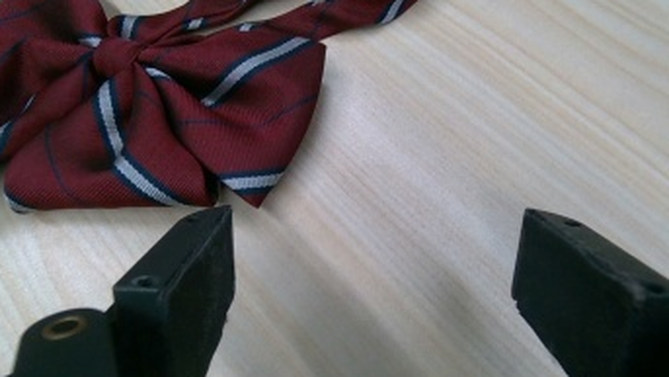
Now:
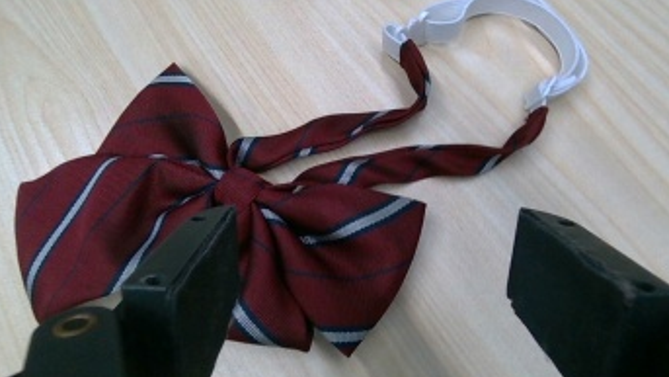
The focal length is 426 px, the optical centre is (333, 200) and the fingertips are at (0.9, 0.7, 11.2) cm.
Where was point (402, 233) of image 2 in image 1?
[301, 70]
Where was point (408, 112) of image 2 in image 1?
out of view
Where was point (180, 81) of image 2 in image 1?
out of view
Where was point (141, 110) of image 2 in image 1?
[12, 4]
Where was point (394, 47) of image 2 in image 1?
out of view
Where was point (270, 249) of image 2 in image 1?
[157, 102]
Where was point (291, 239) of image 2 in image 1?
[180, 92]
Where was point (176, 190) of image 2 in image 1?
[51, 68]
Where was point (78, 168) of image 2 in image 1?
out of view
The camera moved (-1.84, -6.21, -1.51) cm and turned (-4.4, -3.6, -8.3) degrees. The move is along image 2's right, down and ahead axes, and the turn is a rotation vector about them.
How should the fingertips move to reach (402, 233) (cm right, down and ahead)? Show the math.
Match in image 1: (301, 70)
Lens distortion: small
With the camera's turn undone = (301, 70) rotated by (4.4, 3.6, 8.3) degrees = (349, 32)
Shift in y = 32 − 233 = -201 px
Pixels from centre = 32 − 200 = -168 px
Depth = (focal length × move down − pixels from centre × move ahead) / shift = (426 × (-6.21) − (-168) × (-1.51)) / (-201) = (-2645.46 − 253.68) / (-201) = -2899.14 / (-201) = 14.4 cm
Right of the camera = (x − centre x) × depth / focal length = (402 − 333) × 14.4 / 426 = 2.3 cm
Down from the camera = (y − centre y) × depth / focal length = (233 − 200) × 14.4 / 426 = 1.1 cm
From the fingertips = (right, down, depth) − fingertips = (2.3, 1.1, 14.4) − (0.9, 0.7, 11.2) = (1.4, 0.4, 3.2) cm
Is that point where the fingertips would close? no
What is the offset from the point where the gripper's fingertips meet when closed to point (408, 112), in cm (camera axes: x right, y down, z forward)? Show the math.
Match in image 1: out of view, so can't triangulate
Estimated depth ≈ 16.6 cm
Right of the camera = (x − centre x) × depth / focal length = (408 − 333) × 16.6 / 426 = 2.9 cm
Down from the camera = (y − centre y) × depth / focal length = (112 − 200) × 16.6 / 426 = -3.4 cm
From the fingertips = (right, down, depth) − fingertips = (2.9, -3.4, 16.6) − (0.9, 0.7, 11.2) = (2.0, -4.1, 5.4) cm
Is that point where the fingertips would close? no
